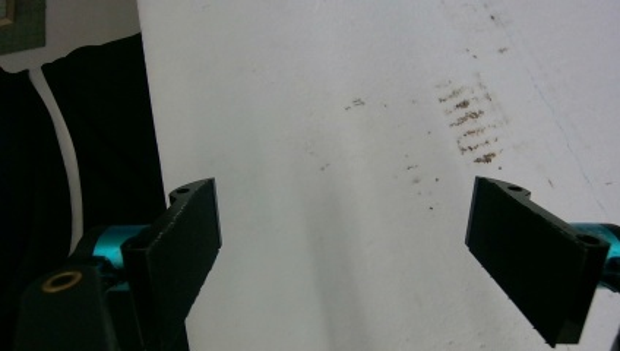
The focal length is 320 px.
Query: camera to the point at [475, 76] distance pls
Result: 25.2 centimetres
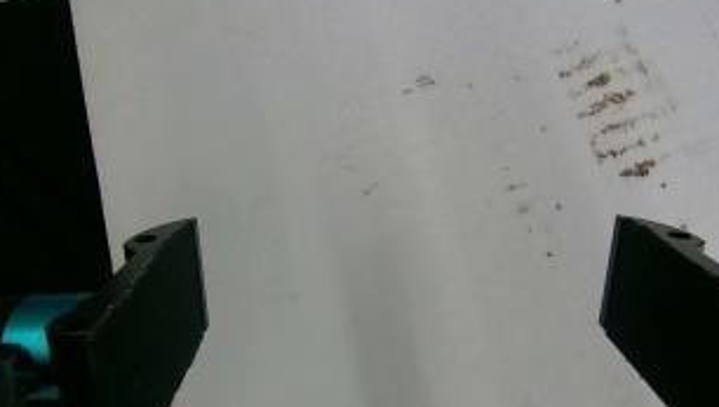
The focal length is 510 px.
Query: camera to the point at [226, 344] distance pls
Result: 21.8 centimetres
